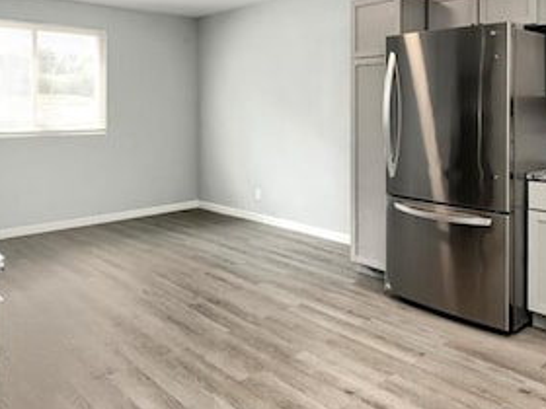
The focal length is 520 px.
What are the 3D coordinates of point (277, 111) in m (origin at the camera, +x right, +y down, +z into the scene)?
(0.05, -1.04, 5.63)

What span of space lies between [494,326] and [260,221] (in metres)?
3.20

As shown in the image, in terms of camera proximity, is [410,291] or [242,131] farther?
[242,131]

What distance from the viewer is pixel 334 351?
2973mm

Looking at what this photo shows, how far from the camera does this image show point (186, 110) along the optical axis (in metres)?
6.58

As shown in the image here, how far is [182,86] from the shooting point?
648 centimetres

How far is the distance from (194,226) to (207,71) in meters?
2.03

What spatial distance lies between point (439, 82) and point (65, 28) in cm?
404

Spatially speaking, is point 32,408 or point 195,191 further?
point 195,191

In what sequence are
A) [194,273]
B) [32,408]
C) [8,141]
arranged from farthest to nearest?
1. [8,141]
2. [194,273]
3. [32,408]

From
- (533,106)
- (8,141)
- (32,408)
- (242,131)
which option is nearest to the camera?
(32,408)

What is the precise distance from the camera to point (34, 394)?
8.33 feet

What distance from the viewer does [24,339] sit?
3070 mm

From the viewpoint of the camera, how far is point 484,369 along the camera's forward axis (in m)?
2.79

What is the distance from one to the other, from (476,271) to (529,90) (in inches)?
43.8

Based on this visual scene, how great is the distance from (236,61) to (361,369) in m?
4.17

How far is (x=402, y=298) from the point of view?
12.1 ft

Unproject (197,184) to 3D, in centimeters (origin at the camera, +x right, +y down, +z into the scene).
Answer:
(-99, -31, 686)

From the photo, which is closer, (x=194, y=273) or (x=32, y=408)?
(x=32, y=408)

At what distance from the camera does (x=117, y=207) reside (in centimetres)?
607

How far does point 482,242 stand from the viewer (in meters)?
3.16

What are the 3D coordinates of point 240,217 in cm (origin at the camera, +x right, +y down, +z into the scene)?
(-39, 11, 626)

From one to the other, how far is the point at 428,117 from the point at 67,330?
8.32 feet
